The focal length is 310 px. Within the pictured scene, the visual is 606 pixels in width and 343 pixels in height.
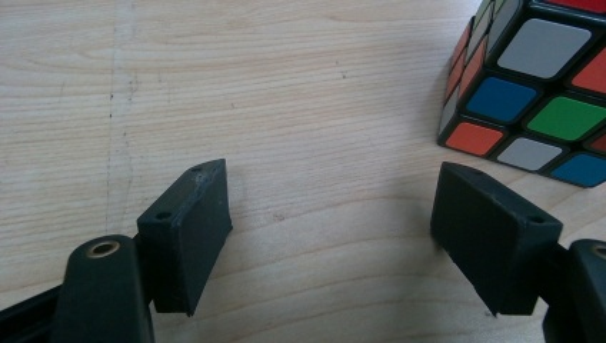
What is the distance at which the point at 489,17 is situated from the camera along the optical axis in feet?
0.32

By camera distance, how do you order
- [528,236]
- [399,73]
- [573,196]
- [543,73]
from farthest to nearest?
[399,73] → [573,196] → [543,73] → [528,236]

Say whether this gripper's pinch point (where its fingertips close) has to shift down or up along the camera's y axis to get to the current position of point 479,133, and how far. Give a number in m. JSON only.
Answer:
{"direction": "up", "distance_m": 0.021}

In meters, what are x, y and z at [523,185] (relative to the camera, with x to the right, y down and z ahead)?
(0.080, 0.005, 0.111)

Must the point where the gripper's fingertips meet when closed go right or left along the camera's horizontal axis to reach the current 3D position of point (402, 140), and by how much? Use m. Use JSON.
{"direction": "right", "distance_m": 0.029}

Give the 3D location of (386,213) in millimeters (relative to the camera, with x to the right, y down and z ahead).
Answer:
(28, 14, 106)

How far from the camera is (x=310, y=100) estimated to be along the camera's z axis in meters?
0.13

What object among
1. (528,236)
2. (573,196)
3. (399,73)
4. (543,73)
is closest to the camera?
(528,236)

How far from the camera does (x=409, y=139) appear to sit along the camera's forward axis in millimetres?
120

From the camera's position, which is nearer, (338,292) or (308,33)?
(338,292)

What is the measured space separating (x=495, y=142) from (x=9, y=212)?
16.8cm

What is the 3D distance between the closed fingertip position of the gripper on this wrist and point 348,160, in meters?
0.01

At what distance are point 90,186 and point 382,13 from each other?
0.15m

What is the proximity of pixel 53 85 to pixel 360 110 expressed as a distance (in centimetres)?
13.2

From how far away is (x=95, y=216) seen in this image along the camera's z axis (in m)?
0.10

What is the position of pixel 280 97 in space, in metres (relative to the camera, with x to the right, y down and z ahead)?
(-0.009, -0.031, 0.130)

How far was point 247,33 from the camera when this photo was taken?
0.488 feet

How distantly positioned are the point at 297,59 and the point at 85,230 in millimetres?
107

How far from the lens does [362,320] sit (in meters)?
0.09

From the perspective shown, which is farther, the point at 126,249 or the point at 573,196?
the point at 573,196

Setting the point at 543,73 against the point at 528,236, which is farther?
the point at 543,73

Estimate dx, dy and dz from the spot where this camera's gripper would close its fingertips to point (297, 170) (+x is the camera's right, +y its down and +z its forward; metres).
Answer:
(-0.011, -0.008, 0.000)

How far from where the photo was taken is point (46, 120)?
0.406ft

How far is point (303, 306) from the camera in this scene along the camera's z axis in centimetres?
9.2

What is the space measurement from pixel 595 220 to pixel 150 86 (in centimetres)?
17.6

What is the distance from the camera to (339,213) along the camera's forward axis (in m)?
0.11
